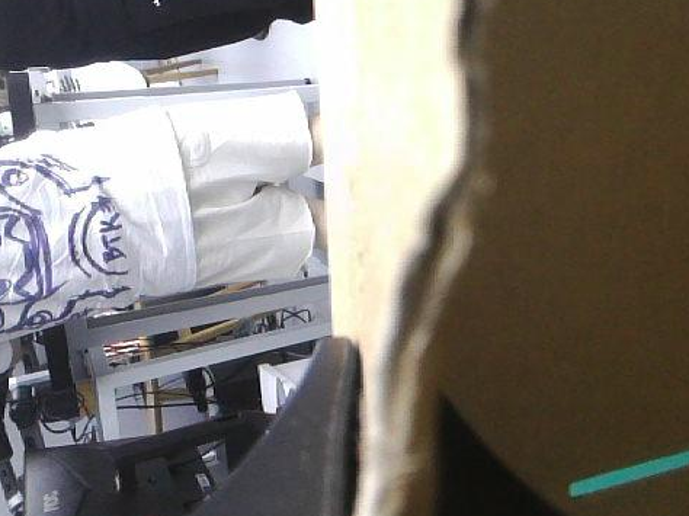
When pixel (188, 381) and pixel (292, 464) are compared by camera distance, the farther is pixel (188, 381).
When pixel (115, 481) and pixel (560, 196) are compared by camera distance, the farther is pixel (115, 481).
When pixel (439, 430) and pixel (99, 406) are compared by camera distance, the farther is pixel (99, 406).
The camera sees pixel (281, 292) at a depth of 3.20 metres.
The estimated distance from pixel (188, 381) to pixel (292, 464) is 3.57 metres.
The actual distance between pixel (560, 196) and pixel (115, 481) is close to 2.10 metres.
